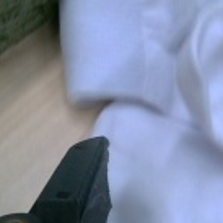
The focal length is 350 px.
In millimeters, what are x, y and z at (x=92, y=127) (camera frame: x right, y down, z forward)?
(-9, 8, 174)

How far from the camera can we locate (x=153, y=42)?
0.182 metres

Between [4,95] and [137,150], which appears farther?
[4,95]

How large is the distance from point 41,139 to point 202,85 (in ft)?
0.254

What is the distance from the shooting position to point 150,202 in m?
0.145

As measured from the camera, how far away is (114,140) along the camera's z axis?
6.32 inches

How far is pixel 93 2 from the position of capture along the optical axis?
18.4cm

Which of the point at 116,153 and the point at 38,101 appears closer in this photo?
the point at 116,153

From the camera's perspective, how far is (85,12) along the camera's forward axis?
182mm

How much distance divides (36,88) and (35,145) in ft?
0.112

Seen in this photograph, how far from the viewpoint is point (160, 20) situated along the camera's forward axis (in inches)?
7.23

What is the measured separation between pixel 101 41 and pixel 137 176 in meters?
0.069

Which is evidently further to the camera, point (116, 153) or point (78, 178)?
point (116, 153)

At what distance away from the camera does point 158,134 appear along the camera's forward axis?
0.168 meters

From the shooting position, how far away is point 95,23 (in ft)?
0.589

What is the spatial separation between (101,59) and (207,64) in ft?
0.166

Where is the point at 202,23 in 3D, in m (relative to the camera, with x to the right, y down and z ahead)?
(0.039, -0.037, 0.151)
